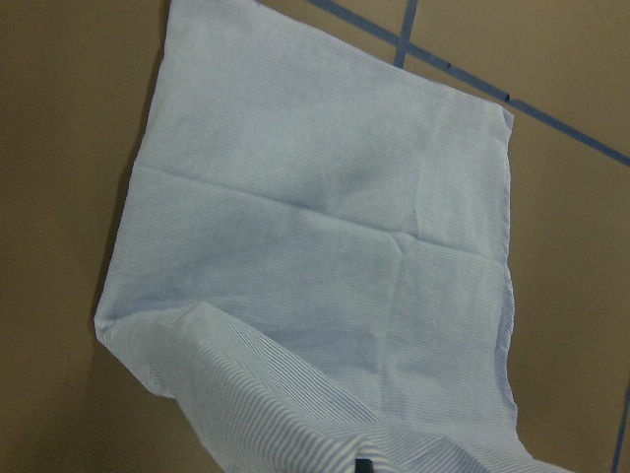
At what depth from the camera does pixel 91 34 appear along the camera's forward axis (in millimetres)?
310

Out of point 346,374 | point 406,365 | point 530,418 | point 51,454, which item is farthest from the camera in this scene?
point 530,418

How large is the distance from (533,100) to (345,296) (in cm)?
28.1

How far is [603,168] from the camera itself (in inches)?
19.40

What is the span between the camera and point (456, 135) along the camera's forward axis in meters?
0.413

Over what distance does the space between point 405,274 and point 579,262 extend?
218 mm

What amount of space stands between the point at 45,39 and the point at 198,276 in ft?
0.608

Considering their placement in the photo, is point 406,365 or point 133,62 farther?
point 406,365

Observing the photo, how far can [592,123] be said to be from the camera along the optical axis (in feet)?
1.597

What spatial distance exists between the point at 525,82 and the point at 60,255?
43.6 cm

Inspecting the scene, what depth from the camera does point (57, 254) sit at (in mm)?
299

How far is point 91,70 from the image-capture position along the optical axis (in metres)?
0.310

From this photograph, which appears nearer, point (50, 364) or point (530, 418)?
point (50, 364)

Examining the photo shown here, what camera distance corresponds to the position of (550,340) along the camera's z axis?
46.0cm

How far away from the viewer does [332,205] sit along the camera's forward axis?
14.21 inches

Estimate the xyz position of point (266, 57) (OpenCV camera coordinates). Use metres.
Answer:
(-0.037, -0.136, 0.344)

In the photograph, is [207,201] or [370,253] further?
[370,253]

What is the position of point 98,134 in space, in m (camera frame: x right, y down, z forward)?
(-0.147, -0.071, 0.311)

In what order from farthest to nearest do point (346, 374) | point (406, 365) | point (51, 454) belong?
1. point (406, 365)
2. point (346, 374)
3. point (51, 454)

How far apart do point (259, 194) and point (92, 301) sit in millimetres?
134

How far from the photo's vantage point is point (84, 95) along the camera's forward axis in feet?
1.010

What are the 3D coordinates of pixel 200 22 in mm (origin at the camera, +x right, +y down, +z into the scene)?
(-82, -154, 324)

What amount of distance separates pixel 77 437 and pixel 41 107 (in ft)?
0.713
